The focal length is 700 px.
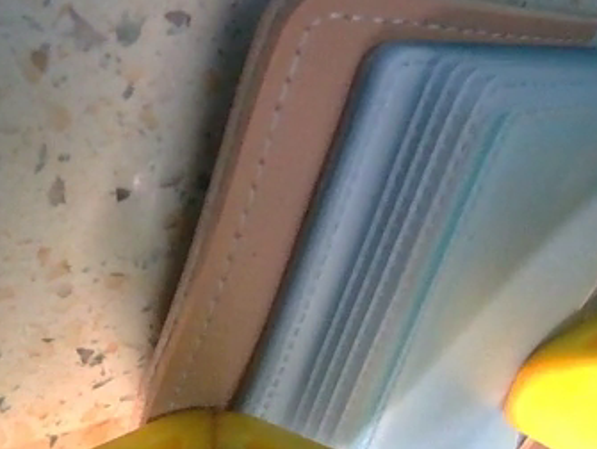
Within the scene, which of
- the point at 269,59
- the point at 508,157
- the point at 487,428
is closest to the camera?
the point at 269,59

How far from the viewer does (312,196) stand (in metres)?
0.079

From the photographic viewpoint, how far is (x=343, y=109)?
0.246 ft

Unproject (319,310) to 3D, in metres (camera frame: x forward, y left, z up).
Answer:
(0.086, -0.002, -0.010)

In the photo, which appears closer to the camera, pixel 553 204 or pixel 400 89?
pixel 400 89

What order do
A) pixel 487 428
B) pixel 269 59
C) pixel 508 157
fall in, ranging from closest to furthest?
pixel 269 59, pixel 508 157, pixel 487 428

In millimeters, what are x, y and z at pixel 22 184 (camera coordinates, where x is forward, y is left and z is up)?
(60, 25, 4)

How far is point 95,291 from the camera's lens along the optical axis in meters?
0.073

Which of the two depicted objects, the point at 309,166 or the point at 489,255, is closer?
the point at 309,166

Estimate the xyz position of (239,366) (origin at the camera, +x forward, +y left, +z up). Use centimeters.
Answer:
(8.7, 0.7, -1.8)

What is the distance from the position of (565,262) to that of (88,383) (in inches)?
3.08

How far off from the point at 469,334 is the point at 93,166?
0.067m

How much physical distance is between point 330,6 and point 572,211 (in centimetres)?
5.9

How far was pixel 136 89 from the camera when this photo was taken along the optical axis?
0.063 meters

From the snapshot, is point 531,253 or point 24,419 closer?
point 24,419

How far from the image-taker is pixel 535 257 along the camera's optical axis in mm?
110

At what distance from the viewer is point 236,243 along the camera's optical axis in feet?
0.250

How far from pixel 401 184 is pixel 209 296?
0.025m

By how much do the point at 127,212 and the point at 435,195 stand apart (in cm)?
3.7

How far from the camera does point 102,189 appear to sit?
66 mm

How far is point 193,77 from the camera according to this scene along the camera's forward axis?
0.218ft

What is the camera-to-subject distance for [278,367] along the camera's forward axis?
8.8 cm
